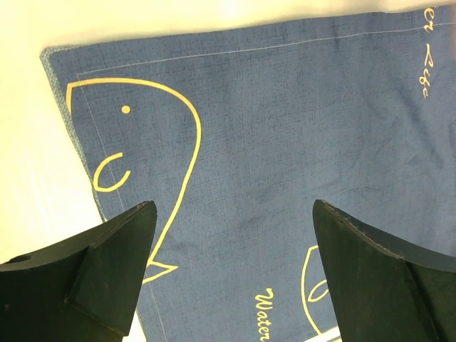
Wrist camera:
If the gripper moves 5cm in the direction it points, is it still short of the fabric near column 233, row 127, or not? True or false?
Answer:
True
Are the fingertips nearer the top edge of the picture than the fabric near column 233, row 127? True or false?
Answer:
False
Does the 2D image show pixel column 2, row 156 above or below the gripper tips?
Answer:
Above
